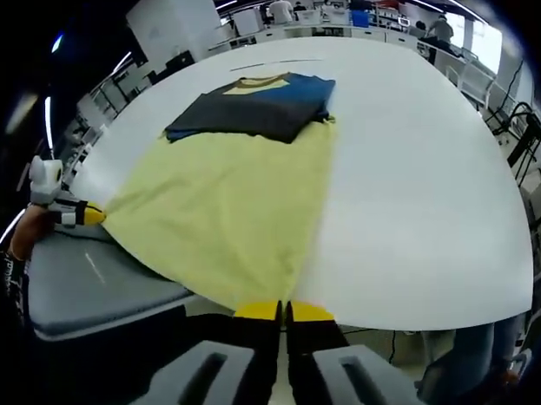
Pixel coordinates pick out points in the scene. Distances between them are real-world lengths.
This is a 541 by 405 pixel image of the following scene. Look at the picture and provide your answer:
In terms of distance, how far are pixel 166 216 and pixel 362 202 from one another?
0.691ft

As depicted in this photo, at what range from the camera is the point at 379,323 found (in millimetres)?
94

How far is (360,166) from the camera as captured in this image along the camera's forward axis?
169 millimetres

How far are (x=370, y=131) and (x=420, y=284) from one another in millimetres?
182

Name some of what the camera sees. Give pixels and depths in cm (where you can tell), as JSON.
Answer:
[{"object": "worktop", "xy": [426, 210], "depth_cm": 12.5}, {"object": "garment", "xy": [222, 210], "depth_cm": 17.3}, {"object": "grey chair", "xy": [79, 288]}]

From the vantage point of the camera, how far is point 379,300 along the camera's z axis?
0.10 meters

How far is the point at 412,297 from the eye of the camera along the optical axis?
0.10 m

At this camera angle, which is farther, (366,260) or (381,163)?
(381,163)

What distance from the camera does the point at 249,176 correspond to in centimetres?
18.7

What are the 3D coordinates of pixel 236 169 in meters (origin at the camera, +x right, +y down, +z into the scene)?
(-0.037, -0.037, 0.197)

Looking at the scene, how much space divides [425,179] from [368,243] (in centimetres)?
10.4

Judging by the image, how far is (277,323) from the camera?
8.1 centimetres

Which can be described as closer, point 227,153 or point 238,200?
point 238,200

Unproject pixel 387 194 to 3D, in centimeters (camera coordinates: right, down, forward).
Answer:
(10.9, -0.9, 14.5)

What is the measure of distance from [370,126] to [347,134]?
0.04 meters

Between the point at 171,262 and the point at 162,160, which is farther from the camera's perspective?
the point at 162,160

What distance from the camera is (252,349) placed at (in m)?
0.05

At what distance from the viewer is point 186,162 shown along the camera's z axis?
0.24m
